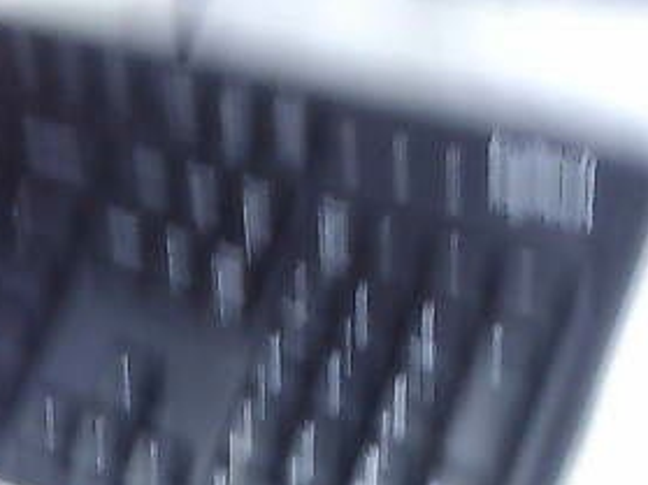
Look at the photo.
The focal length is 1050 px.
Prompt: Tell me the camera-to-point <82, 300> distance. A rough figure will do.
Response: approximately 31 centimeters

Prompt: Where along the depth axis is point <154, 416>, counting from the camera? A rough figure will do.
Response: approximately 29 centimeters

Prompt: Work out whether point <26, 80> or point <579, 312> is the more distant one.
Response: point <26, 80>

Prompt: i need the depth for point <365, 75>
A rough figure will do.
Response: approximately 32 centimeters

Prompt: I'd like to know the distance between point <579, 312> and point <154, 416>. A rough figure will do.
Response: approximately 12 centimeters

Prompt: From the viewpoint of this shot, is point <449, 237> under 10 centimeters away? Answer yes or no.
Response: no

